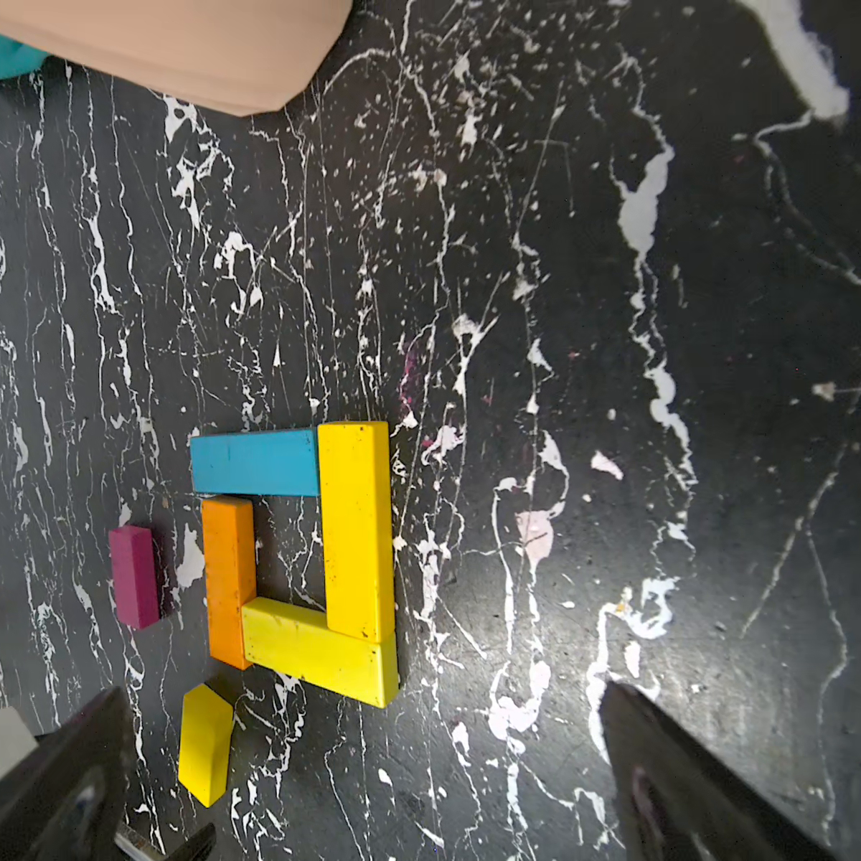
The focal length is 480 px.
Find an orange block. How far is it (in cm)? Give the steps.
Location: (230, 551)
Edge pixels: (226, 496), (236, 666)
Apparent size = √((236 - 226)² + (666 - 496)²) = 170 px
True size ≈ 8.9 cm
Depth = focal length · true size / apparent size = 480 · 8.9 / 170 = 25.1 cm
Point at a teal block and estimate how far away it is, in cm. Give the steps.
Location: (250, 464)
Edge pixels: (252, 433), (257, 494)
Apparent size = √((257 - 252)² + (494 - 433)²) = 61 px
True size ≈ 2.9 cm
Depth = focal length · true size / apparent size = 480 · 2.9 / 61 = 22.8 cm
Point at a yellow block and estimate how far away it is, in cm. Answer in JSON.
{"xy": [293, 643], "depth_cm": 24.1}
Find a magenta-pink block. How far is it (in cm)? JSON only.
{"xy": [130, 539], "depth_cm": 31.6}
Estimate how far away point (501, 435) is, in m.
0.187
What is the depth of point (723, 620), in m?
0.154
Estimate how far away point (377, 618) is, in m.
0.211
